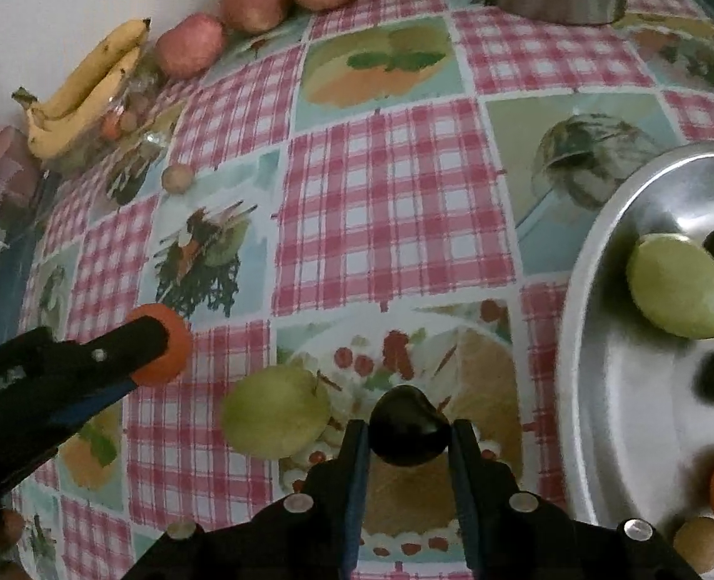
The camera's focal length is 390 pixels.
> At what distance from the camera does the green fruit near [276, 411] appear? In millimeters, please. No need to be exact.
143
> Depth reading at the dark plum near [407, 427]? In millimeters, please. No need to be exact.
113
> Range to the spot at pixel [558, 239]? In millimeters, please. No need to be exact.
162
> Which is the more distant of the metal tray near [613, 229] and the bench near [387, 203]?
bench
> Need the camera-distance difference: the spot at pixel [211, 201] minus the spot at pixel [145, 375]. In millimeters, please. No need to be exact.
100
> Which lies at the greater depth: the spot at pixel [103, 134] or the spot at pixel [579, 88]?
spot at pixel [103, 134]
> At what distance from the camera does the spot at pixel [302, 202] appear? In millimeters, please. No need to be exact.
220
